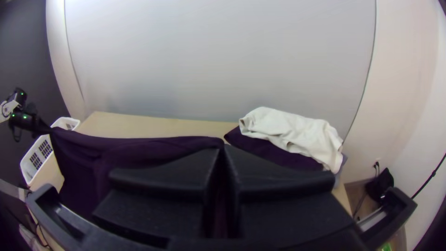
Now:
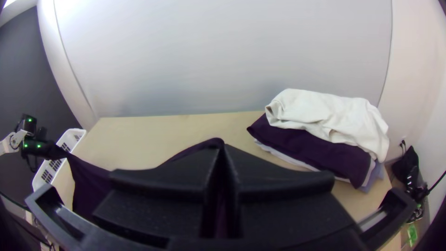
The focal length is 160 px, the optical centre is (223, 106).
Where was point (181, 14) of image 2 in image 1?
[182, 30]
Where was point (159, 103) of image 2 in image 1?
[150, 105]
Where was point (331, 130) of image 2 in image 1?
[289, 142]
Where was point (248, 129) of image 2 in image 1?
[225, 136]
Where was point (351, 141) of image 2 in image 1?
[305, 152]
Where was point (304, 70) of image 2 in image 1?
[280, 91]
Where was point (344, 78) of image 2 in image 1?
[317, 101]
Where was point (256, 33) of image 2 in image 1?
[242, 56]
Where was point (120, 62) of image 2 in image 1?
[119, 63]
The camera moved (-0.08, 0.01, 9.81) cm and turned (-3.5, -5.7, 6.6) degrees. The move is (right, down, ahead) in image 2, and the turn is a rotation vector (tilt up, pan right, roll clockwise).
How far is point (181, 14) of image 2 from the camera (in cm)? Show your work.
Match in image 1: (182, 30)
Lens distortion: too large to triangulate
Depth by eye ≈ 49.3 cm
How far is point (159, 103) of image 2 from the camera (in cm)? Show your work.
Match in image 1: (150, 105)
Lens distortion: too large to triangulate
Depth by eye ≈ 75.2 cm
